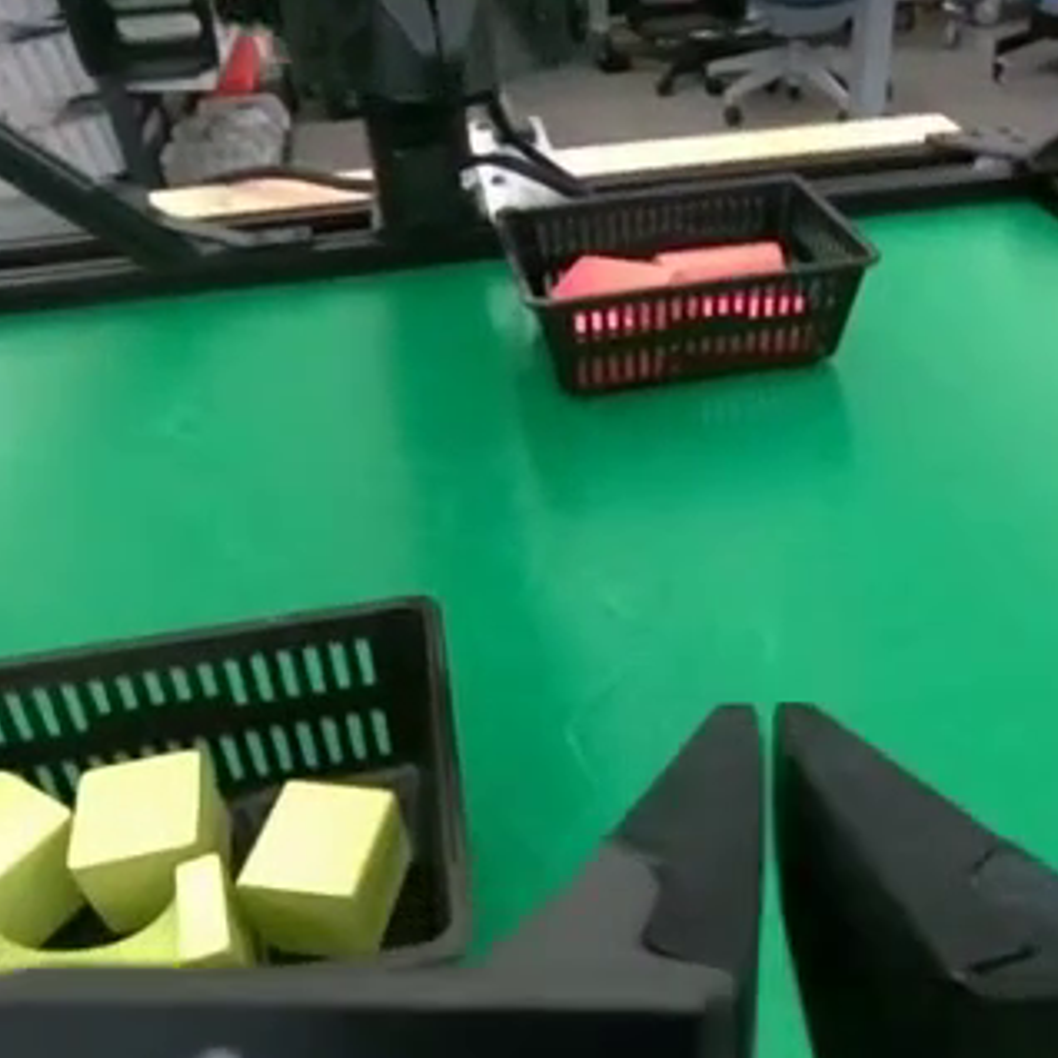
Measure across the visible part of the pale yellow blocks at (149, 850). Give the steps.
Real size ≈ 3.6 cm
Endpoints: (131, 763), (162, 909)
Apparent size = sqrt((162 - 131)^2 + (909 - 763)^2) = 149 px
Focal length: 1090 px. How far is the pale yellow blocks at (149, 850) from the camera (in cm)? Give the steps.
Distance from the camera = focal length * real size / apparent size = 1090 * 3.6 / 149 = 26.3 cm
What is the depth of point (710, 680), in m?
0.338
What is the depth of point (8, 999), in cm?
3.5
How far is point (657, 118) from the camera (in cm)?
323.2
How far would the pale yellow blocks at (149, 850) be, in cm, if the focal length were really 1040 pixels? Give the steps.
Distance from the camera = focal length * real size / apparent size = 1040 * 3.6 / 149 = 25.1 cm
